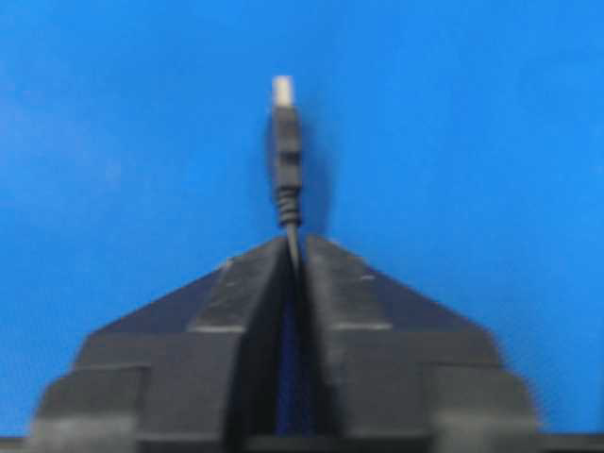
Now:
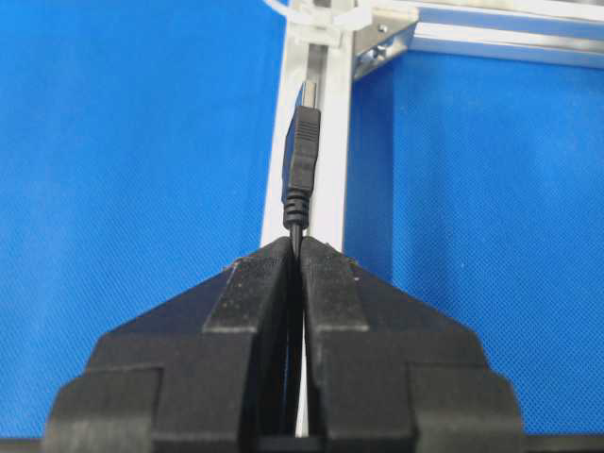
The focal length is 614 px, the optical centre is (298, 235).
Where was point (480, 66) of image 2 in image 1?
out of view
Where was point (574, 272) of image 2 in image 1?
out of view
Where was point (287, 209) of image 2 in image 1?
moved
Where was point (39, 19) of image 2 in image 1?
out of view
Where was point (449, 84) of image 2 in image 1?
out of view
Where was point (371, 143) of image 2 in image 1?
out of view
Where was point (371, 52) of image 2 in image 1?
out of view
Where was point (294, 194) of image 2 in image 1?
moved
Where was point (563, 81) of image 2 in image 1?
out of view
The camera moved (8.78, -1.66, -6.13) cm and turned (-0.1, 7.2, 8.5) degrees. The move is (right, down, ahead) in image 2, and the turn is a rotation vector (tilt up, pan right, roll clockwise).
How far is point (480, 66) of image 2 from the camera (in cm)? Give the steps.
Match in image 1: out of view, so can't triangulate
Depth by eye ≈ 29.4 cm
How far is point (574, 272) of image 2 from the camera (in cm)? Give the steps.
Match in image 1: out of view, so can't triangulate
Depth by eye ≈ 24.4 cm
